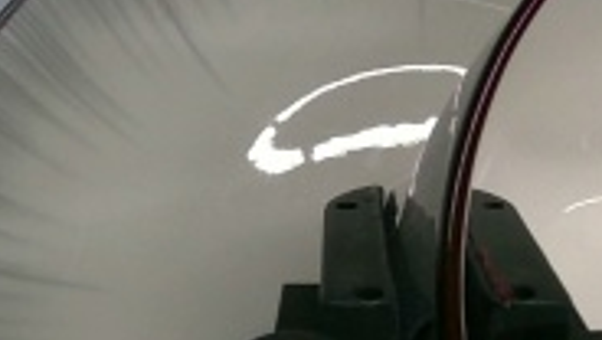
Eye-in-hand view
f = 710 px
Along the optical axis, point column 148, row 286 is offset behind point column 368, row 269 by 4.4 cm.
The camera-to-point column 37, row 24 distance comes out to 12.0 cm.
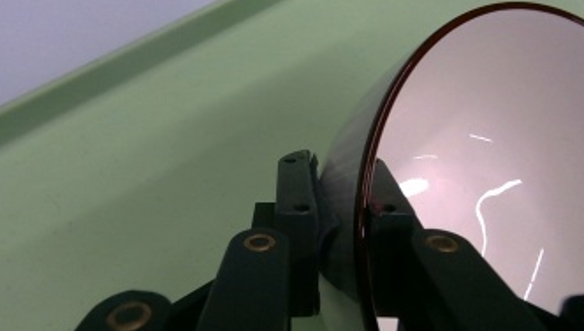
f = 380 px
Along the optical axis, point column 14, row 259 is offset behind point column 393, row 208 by 4.7 cm.
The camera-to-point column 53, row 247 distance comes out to 12.9 cm.
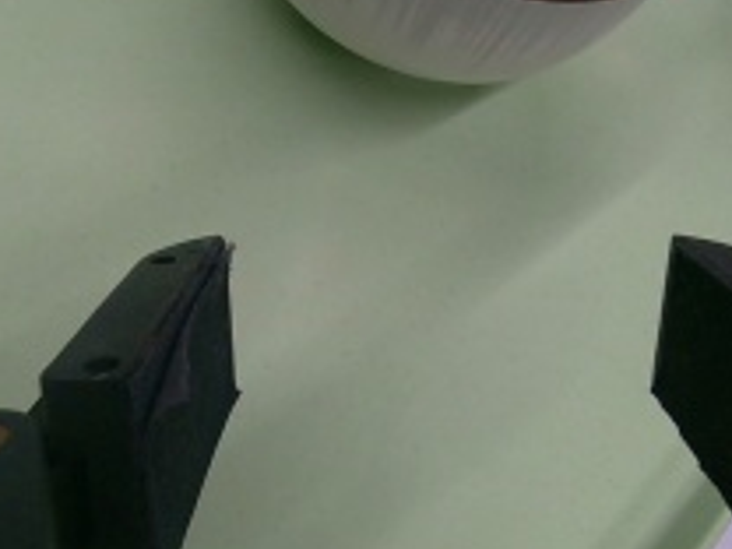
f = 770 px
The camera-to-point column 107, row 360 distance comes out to 7.3 cm.
